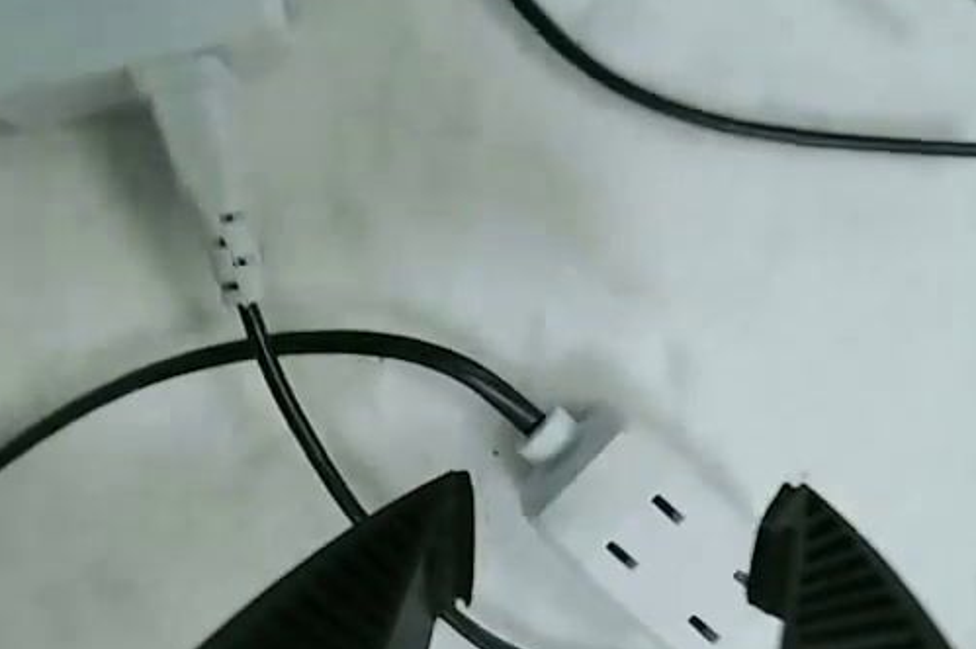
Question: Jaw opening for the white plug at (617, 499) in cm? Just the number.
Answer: 3

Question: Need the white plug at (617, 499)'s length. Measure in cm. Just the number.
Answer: 6

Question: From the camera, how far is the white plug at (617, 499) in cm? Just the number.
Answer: 17

